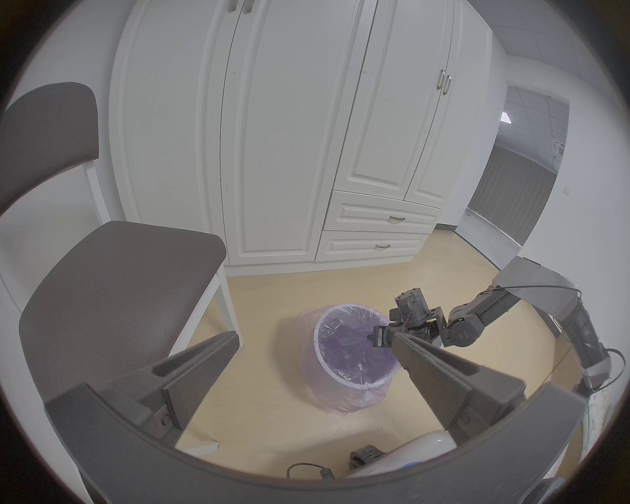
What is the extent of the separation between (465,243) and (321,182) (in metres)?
2.46

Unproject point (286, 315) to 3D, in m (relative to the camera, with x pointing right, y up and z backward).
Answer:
(-0.115, -0.253, -0.665)

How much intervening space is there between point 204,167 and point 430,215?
1.15 meters

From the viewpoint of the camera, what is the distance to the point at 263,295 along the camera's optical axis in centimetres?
72.2

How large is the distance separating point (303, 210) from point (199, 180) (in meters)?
0.38

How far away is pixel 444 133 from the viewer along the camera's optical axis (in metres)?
0.58

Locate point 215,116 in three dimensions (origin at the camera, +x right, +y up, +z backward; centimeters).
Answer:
(-28.3, 38.8, -35.9)

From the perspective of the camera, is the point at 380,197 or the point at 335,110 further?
the point at 380,197

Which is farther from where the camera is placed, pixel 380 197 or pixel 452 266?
pixel 452 266

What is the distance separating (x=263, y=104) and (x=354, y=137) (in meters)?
0.32

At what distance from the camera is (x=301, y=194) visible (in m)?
0.61

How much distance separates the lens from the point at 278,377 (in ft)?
1.52

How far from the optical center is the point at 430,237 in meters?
1.69

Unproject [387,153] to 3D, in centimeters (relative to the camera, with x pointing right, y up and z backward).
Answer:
(29.0, 40.3, -59.2)

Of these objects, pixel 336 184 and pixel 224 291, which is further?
pixel 336 184

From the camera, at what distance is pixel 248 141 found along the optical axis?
0.44 metres

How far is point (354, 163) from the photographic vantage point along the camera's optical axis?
58.5 centimetres

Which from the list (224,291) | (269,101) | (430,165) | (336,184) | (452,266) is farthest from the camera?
(452,266)

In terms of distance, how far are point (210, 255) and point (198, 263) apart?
26 millimetres

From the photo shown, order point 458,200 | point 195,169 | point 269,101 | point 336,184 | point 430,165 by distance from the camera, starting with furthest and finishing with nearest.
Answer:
point 458,200 → point 430,165 → point 336,184 → point 195,169 → point 269,101

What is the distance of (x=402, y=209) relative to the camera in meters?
0.80

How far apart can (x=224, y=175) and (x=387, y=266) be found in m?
1.03

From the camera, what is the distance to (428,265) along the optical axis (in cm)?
120.1
